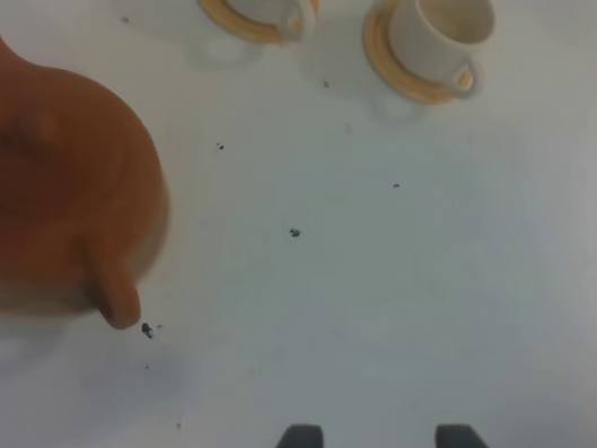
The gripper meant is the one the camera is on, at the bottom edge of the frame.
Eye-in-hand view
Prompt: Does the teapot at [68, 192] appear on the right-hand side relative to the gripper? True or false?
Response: False

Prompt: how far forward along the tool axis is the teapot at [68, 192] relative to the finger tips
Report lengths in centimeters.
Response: 13.7

